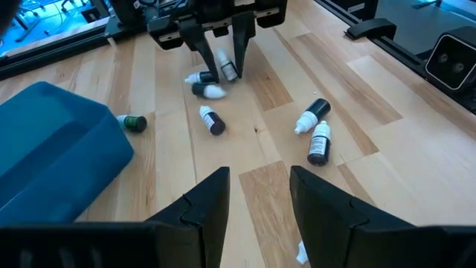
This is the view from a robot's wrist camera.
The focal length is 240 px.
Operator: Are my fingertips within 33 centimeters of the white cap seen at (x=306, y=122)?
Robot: Yes.
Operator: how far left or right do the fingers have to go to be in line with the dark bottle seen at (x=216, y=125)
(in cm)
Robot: Left: 4 centimeters.
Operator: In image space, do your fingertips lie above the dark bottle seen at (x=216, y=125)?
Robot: No.
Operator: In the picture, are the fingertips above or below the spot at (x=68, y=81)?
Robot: Below.
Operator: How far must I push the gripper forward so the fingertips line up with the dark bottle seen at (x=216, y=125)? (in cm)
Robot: 16 centimeters.
